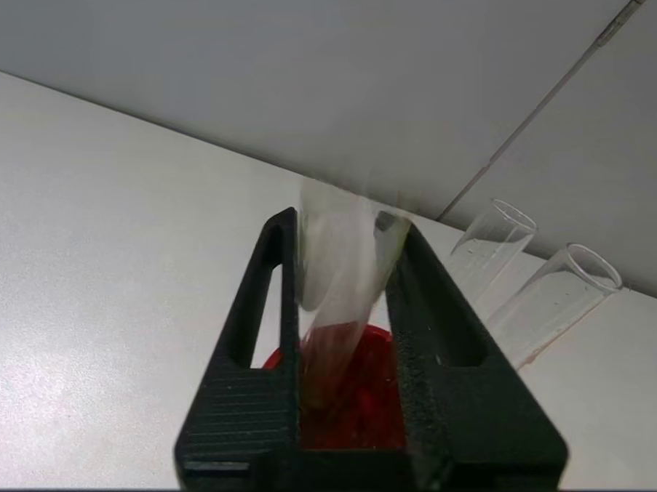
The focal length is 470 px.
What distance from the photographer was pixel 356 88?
26.9cm

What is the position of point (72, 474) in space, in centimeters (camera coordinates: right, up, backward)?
(-12.4, -11.1, -22.0)

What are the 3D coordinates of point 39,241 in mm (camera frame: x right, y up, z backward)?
(-172, 3, -268)

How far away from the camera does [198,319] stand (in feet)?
0.887

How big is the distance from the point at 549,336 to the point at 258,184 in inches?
8.67

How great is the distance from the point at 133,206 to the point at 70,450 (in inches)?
5.70

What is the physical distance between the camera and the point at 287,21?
0.791ft

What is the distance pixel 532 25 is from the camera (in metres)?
0.219

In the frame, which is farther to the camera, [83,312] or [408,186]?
[408,186]

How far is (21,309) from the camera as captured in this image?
9.75 inches

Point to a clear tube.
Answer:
(340, 285)

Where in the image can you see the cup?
(376, 403)

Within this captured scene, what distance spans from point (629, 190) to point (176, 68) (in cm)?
28.4

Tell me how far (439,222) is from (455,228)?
0.72 inches

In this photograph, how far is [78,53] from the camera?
0.945 feet

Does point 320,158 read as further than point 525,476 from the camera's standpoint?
Yes

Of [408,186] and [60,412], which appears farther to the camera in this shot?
[408,186]

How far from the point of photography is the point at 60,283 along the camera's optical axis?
0.852ft

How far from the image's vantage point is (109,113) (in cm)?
32.2
